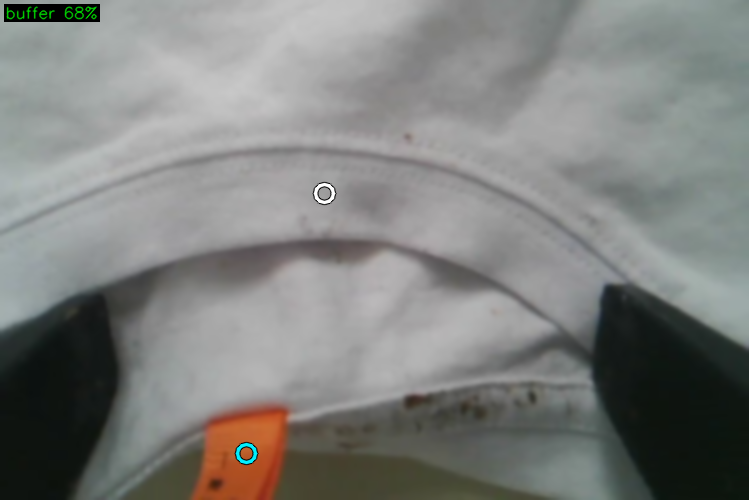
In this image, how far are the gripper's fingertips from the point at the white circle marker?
28 millimetres, roughly.
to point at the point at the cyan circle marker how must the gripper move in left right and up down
19 millimetres left and 10 millimetres down should do it.
